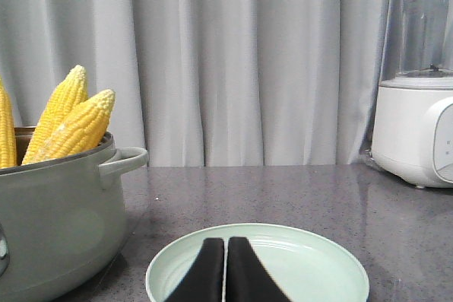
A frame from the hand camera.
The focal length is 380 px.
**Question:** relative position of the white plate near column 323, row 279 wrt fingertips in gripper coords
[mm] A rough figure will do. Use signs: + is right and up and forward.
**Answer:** 94, -154, 196

